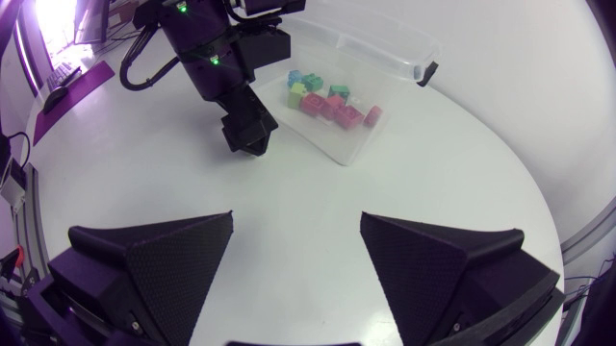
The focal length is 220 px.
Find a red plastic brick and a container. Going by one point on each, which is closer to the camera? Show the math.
Red plastic brick: pixel (349, 116), depth ≈ 23.6 cm
Container: pixel (356, 58), depth ≈ 16.1 cm
Depths: 16.1 < 23.6
Closer: container
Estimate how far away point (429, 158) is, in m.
0.33
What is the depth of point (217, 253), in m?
0.09
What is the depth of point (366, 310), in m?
0.18
